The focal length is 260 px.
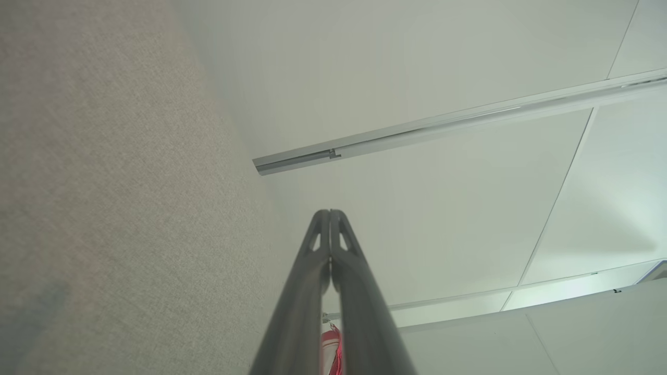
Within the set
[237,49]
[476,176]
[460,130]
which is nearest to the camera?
[237,49]

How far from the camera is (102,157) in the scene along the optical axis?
155mm

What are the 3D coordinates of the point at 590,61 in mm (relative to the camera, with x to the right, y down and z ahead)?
(644, -341, 606)

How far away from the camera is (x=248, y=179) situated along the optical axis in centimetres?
38.4

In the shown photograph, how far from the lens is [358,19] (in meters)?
0.534

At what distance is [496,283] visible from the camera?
1268 mm

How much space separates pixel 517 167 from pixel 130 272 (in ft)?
3.220

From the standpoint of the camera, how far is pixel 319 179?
0.813 m

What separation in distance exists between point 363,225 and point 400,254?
0.248m

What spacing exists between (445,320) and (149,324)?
1.427 metres

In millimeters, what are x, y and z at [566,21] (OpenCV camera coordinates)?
(526, -399, 545)

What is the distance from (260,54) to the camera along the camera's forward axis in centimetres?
56.3

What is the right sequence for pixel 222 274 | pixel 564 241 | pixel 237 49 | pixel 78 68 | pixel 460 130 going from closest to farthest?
pixel 78 68
pixel 222 274
pixel 237 49
pixel 460 130
pixel 564 241

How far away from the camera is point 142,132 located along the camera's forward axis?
192 mm

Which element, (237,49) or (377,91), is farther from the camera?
(377,91)

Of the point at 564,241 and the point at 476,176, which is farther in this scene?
the point at 564,241

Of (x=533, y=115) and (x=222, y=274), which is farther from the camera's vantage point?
(x=533, y=115)

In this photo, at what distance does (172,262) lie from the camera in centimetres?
19.4

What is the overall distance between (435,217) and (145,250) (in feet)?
3.036

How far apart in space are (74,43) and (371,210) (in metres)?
0.827

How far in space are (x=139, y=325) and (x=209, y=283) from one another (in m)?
0.074

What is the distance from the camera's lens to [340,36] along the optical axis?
1.811ft

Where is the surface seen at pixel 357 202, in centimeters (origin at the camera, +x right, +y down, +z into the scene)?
(8.3, 1.6, 88.3)
